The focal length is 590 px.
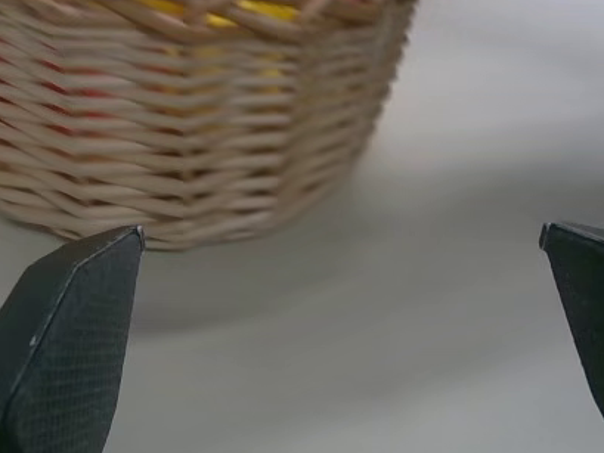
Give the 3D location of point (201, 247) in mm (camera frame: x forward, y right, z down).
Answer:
(217, -38, 8)

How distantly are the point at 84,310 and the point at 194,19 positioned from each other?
9.4cm

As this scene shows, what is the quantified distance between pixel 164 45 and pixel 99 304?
89 mm

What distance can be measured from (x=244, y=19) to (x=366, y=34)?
0.04 m

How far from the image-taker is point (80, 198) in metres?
0.19

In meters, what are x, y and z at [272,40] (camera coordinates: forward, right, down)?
(0.156, -0.008, -0.051)

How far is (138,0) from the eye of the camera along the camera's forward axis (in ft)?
0.47

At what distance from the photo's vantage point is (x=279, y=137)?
0.592 ft

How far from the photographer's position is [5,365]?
0.06 metres

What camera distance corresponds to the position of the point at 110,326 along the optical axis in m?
0.09

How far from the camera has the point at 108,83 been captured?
15.5cm

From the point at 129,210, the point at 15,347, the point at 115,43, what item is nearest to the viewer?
the point at 15,347

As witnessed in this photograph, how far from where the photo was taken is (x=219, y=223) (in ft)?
0.65

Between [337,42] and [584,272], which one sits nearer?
[584,272]

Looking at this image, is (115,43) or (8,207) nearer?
(115,43)

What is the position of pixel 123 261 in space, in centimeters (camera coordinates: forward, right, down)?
(9.3, -2.9, 0.6)

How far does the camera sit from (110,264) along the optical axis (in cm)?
8.7

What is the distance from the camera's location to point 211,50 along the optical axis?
0.15m

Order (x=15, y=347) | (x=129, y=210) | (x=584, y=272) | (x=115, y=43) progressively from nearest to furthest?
(x=15, y=347) → (x=584, y=272) → (x=115, y=43) → (x=129, y=210)

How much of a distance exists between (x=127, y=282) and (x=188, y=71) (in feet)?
0.25

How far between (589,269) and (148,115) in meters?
0.12

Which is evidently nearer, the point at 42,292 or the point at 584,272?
the point at 42,292
